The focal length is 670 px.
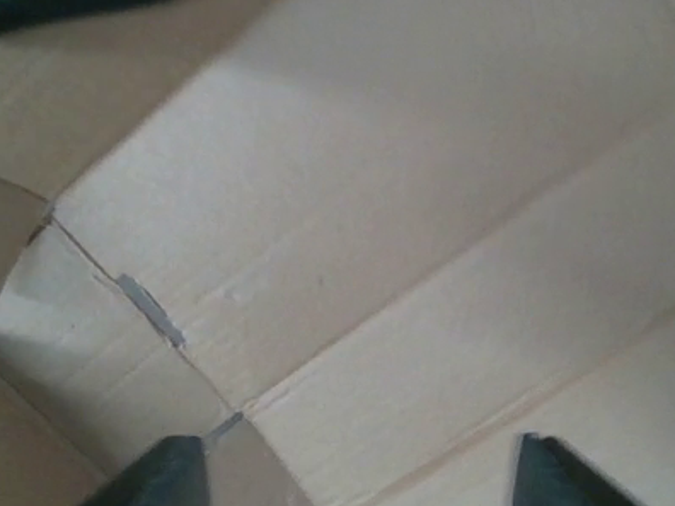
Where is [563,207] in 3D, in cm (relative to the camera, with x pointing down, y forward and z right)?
(-1.3, 18.9, 6.5)

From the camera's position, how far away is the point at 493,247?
194 millimetres

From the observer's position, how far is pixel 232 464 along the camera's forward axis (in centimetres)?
25.2

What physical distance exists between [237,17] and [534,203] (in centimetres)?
9.7

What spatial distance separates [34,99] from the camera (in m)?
0.18

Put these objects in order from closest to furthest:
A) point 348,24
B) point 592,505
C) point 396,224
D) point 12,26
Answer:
1. point 592,505
2. point 12,26
3. point 348,24
4. point 396,224

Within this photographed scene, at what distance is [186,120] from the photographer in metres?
0.19

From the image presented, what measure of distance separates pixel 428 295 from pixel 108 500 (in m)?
0.14

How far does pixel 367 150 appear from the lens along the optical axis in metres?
0.19

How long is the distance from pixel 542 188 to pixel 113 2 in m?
0.12

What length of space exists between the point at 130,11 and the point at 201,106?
34 mm

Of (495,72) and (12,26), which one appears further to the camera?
(495,72)

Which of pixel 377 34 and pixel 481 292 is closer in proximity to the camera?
pixel 377 34

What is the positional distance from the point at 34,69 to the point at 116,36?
0.02 metres

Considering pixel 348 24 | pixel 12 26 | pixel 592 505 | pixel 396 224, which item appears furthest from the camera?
pixel 396 224

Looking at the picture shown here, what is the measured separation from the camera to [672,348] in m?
0.19

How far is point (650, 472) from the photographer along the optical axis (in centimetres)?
18.5

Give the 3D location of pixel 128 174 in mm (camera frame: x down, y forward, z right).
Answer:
(-24, 205, -64)

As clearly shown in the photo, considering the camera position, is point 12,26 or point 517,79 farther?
point 517,79

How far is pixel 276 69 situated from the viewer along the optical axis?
0.18 metres

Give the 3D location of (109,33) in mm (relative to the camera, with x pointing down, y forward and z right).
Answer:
(-57, 170, -59)

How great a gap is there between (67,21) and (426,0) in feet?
0.30

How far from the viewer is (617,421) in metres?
0.19
